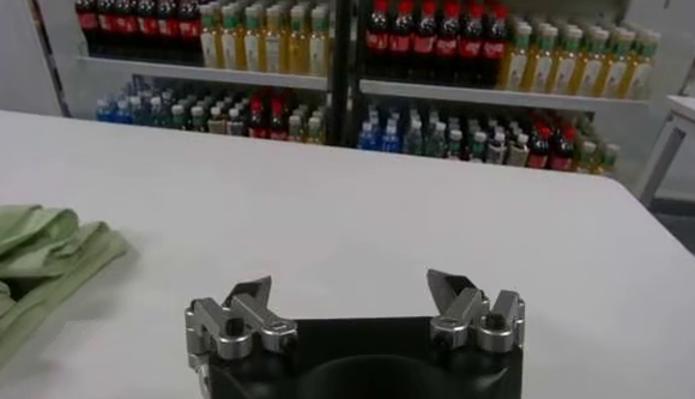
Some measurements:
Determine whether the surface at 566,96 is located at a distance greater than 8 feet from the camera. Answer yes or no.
No.
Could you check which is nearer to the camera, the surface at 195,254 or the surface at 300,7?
The surface at 195,254.
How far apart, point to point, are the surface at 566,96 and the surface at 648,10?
~1.6 feet.
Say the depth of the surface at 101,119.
~4.8 feet.
